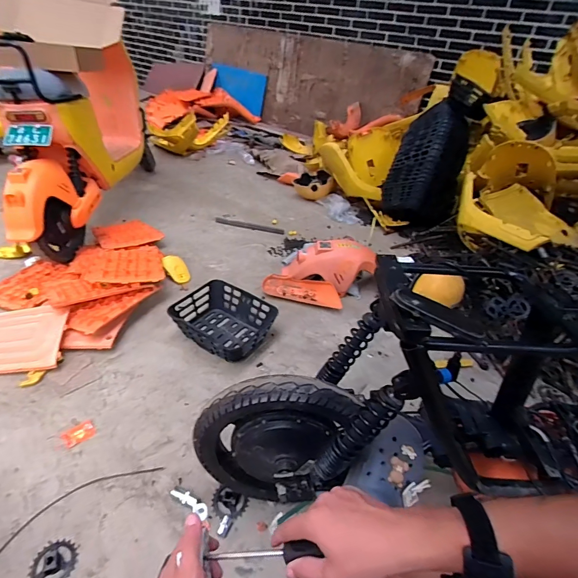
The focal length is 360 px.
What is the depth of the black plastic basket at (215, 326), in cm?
130.5
